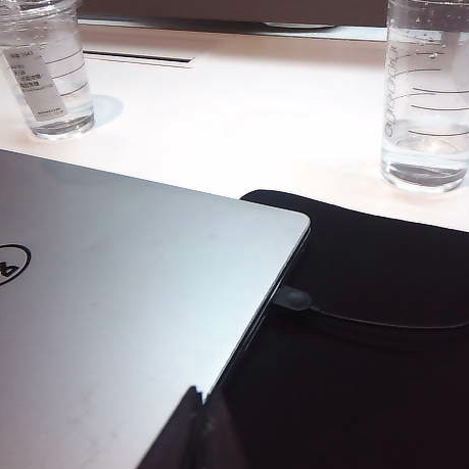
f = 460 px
Input: Whats the length of the white paper label
Answer in cm. No need to be exact. Just the number.
Output: 7
Input: Determine whether the white paper label is narrower than 6 centimetres.
Output: yes
